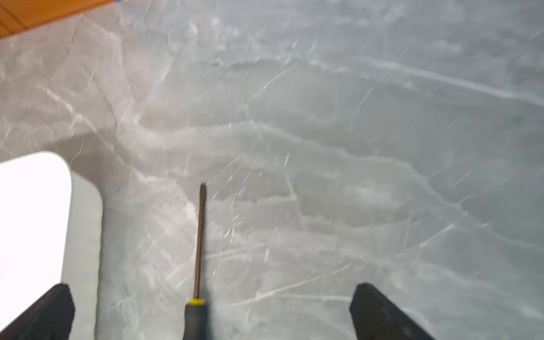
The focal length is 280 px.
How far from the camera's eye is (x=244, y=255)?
0.25 metres

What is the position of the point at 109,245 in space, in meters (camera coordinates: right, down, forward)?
(-0.167, 0.073, 0.266)

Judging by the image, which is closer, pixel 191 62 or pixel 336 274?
pixel 336 274

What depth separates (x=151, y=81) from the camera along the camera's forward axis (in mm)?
328

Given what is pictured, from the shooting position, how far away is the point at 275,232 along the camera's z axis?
25.6 cm

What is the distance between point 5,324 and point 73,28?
398 millimetres

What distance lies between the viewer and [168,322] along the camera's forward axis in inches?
9.49

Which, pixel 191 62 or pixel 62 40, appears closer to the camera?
pixel 191 62

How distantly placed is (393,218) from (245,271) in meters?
0.13

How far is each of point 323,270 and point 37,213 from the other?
1.030ft

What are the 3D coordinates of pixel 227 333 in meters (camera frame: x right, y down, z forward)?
(-0.038, 0.123, 0.236)

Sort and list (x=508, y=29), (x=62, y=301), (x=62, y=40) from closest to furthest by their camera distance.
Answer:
(x=62, y=301) < (x=508, y=29) < (x=62, y=40)

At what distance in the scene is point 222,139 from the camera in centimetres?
29.0

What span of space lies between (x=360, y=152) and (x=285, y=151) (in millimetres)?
66

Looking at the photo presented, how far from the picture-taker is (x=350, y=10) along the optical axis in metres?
0.32

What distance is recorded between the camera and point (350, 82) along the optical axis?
0.29m

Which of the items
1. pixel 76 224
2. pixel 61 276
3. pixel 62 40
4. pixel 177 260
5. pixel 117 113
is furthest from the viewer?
pixel 62 40

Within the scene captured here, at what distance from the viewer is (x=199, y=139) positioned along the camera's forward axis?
0.960 feet

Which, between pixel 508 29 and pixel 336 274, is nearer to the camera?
pixel 336 274

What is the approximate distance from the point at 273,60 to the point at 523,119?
8.54 inches

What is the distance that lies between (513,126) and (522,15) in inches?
4.37

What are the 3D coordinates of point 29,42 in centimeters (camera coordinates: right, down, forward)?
(-42.0, -20.7, 39.2)

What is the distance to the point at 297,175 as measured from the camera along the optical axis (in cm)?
26.9
